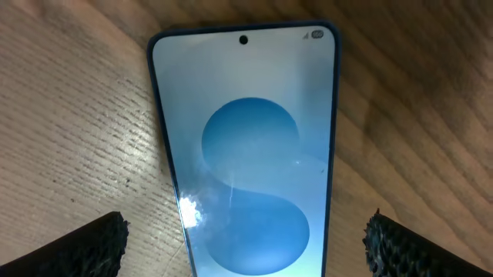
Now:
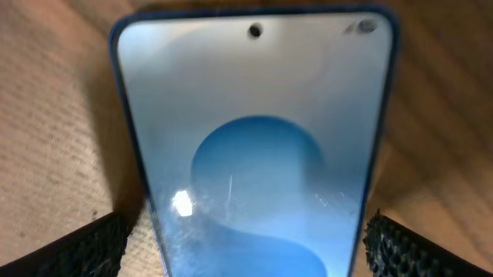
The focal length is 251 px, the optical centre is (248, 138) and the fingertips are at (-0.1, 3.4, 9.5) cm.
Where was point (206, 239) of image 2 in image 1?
[215, 198]
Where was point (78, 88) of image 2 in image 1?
[122, 84]
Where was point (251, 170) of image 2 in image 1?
[244, 140]
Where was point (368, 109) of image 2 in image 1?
[323, 92]
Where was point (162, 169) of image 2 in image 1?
[181, 141]
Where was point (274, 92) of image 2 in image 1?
[257, 82]
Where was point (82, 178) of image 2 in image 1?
[120, 151]
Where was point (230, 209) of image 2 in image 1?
[232, 171]
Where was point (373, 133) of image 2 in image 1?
[329, 109]
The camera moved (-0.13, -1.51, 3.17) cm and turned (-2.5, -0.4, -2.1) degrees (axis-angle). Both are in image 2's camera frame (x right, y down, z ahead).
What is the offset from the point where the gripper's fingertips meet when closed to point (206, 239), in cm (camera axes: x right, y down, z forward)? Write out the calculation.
Same point in image 1: (215, 198)
Lens distortion: small
With the camera's turn undone = (215, 198) rotated by (2.5, 0.4, 2.1) degrees = (215, 185)
Shift in y = 185 - 239 = -54 px
Pixels from centre = 185 - 138 = 47 px
Depth = (focal length * move down - pixels from centre * move ahead) / shift = (251 * (-1.51) - 47 * 3.17) / (-54) = (-379.01 - 148.99) / (-54) = -528 / (-54) = 9.8 cm
Right of the camera = (x - centre x) * depth / focal length = (206 - 248) * 9.8 / 251 = -1.6 cm
Down from the camera = (y - centre y) * depth / focal length = (239 - 138) * 9.8 / 251 = 3.9 cm
Offset = (right, down, depth) - fingertips = (-1.6, 3.9, 9.8) - (-0.1, 3.4, 9.5) = (-1.5, 0.5, 0.3) cm
Between the fingers? yes
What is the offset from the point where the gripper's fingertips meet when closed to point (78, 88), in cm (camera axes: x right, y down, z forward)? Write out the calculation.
Same point in image 1: (122, 84)
Lens distortion: small
With the camera's turn undone = (122, 84) rotated by (2.5, 0.4, 2.1) degrees = (125, 68)
Shift in x = 125 - 78 = 47 px
Pixels from centre = 125 - 248 = -123 px
Depth = (focal length * move right - pixels from centre * move ahead) / shift = (251 * (-0.13) - (-123) * 3.17) / 47 = (-32.63 - (-389.91)) / 47 = 357.28 / 47 = 7.6 cm
Right of the camera = (x - centre x) * depth / focal length = (78 - 248) * 7.6 / 251 = -5.1 cm
Down from the camera = (y - centre y) * depth / focal length = (88 - 138) * 7.6 / 251 = -1.5 cm
Offset = (right, down, depth) - fingertips = (-5.1, -1.5, 7.6) - (-0.1, 3.4, 9.5) = (-5.0, -4.9, -1.9) cm
Between the fingers? no
